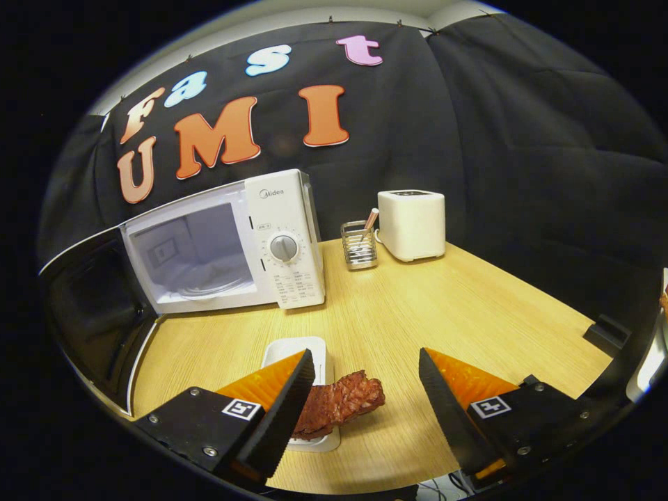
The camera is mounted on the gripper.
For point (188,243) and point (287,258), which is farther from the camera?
Point (188,243) is the more distant one.
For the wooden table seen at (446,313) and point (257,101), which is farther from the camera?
Point (257,101) is the more distant one.
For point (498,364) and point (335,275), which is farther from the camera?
Point (335,275) is the more distant one.
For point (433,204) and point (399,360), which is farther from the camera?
Point (433,204) is the more distant one.
